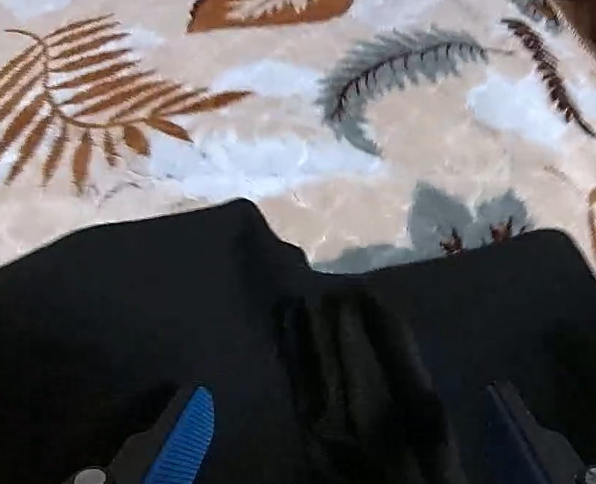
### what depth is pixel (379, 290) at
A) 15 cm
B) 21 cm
A

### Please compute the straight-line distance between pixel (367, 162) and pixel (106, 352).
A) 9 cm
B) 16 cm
B

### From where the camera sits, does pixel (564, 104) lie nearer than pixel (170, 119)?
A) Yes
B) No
B

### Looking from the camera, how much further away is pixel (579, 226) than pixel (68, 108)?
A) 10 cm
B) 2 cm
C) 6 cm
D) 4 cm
D

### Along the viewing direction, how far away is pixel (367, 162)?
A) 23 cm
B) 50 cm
A

